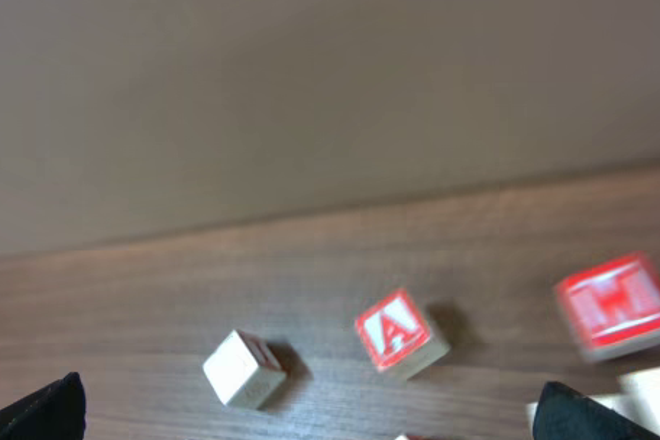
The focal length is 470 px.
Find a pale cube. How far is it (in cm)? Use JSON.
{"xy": [243, 366], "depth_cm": 26.4}
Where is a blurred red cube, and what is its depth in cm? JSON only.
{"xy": [618, 306], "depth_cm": 17.9}
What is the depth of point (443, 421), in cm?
22.5
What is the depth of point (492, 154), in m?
0.23
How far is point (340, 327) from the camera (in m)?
0.27
